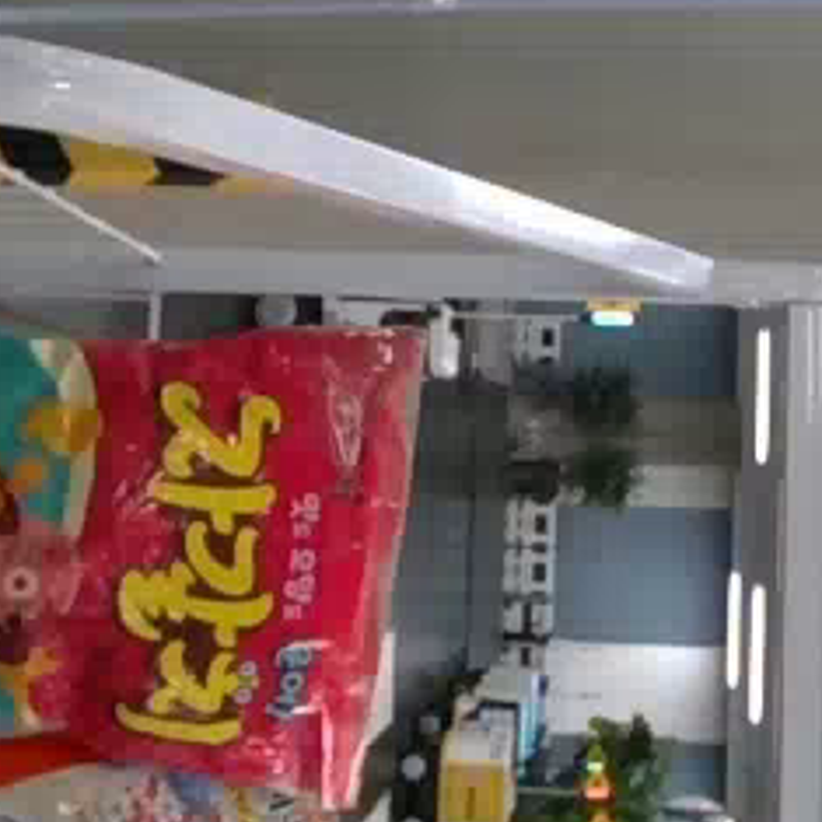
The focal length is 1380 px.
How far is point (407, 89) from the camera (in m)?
1.582
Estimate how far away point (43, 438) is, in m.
0.452
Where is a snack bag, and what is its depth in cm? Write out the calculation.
Location: (106, 543)
Edge pixels: (55, 728), (100, 342)
Size in the image = √((100 − 55)² + (728 − 342)²) = 389 px
True size ≈ 13.2 cm
Depth = focal length × true size / size in the image = 1380 × 13.2 / 389 = 46.8 cm
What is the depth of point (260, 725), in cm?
47.0
